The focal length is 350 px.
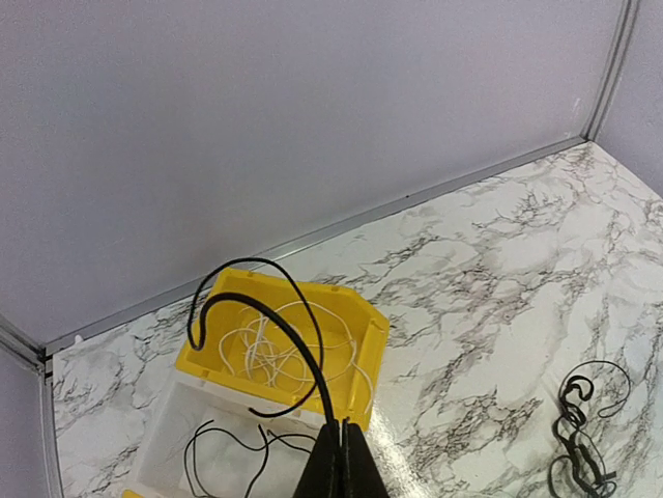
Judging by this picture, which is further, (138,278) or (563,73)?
(563,73)

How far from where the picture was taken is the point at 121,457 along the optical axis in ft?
0.97

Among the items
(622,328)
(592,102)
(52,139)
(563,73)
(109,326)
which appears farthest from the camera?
(592,102)

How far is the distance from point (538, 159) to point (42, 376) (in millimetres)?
927

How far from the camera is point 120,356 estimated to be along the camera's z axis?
376 mm

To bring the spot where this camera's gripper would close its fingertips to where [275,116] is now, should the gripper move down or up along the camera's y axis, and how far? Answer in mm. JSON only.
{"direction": "up", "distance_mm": 201}

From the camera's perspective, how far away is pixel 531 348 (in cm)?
35.4

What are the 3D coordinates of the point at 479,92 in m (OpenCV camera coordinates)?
(0.205, -0.237, 0.443)

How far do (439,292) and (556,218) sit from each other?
25.5 cm

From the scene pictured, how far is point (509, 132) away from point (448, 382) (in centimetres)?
44.2

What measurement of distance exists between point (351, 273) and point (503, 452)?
0.28 m

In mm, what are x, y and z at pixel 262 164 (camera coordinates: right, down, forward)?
(-86, -104, 384)

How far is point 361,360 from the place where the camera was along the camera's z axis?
1.044 ft

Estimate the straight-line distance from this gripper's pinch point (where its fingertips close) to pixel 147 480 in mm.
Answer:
253

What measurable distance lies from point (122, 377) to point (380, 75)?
18.71 inches

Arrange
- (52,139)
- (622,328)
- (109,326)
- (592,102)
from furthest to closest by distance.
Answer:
1. (592,102)
2. (109,326)
3. (622,328)
4. (52,139)

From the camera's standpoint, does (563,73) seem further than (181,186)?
Yes

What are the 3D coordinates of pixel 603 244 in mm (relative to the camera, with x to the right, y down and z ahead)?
(416, -18, 440)

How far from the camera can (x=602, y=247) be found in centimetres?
43.7

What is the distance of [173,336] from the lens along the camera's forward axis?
0.39 metres

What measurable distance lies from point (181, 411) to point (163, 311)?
174 mm

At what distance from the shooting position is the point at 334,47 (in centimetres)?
31.6

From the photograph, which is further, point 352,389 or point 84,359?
point 84,359

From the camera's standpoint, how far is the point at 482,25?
36.0cm

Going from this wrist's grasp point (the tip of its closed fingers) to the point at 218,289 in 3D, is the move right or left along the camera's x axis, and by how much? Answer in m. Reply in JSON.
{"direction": "left", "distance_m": 0.122}

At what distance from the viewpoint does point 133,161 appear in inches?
12.05

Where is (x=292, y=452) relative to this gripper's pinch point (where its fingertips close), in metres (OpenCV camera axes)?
(-0.045, 0.138, 0.210)
